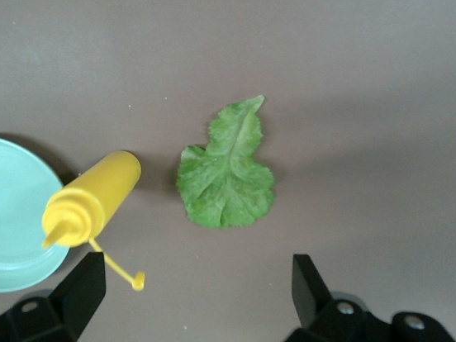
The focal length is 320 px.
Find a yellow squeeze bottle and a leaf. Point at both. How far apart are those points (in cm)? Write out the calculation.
Yellow squeeze bottle: pixel (78, 211), depth ≈ 23.9 cm
Leaf: pixel (225, 188), depth ≈ 38.7 cm
Difference across the image ≈ 11.2 cm
Depth difference = 38.7 - 23.9 = 14.8 cm
Total distance = sqrt(difference across the image^2 + depth difference^2) = sqrt(11.2^2 + 14.8^2) = 18.6 cm
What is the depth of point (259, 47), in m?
0.358
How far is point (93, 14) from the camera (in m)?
0.346
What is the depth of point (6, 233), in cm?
39.7
